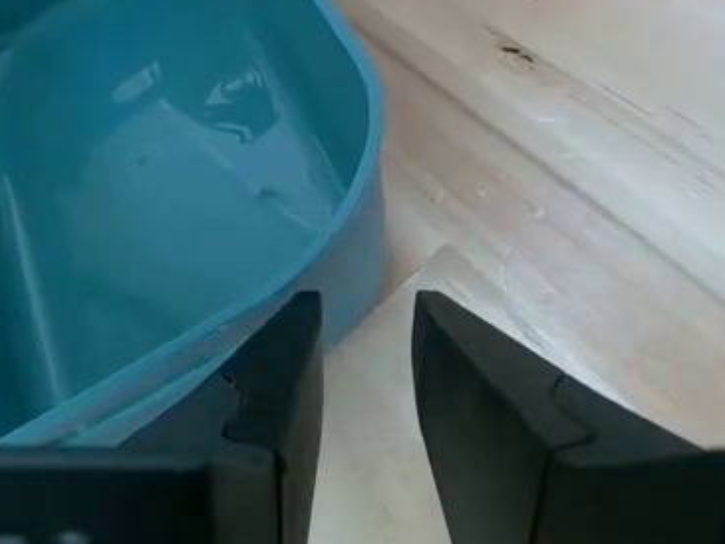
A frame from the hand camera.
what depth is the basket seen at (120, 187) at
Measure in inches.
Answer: 9.0 inches
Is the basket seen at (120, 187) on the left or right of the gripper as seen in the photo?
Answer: left
